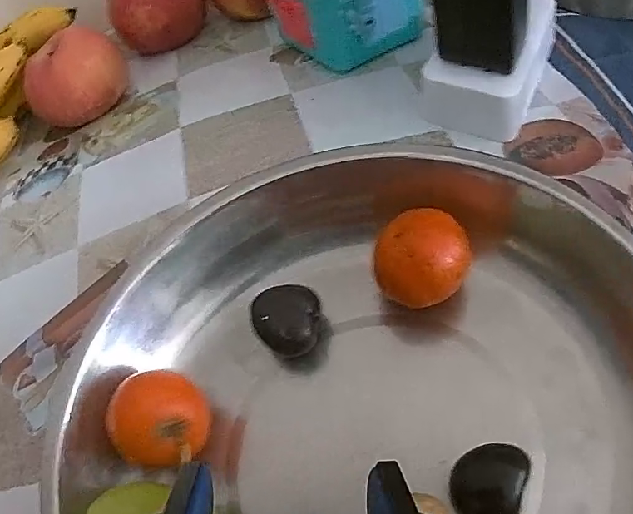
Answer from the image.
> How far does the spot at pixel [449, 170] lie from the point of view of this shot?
Approx. 19.1 centimetres
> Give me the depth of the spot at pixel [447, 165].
Approx. 19.1 centimetres
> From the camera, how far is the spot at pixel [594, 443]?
Approx. 14.8 centimetres
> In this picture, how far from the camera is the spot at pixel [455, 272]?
Approx. 17.3 centimetres
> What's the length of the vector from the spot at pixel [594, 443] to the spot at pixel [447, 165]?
Approx. 11.5 centimetres
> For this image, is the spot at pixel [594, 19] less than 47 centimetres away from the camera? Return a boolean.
True
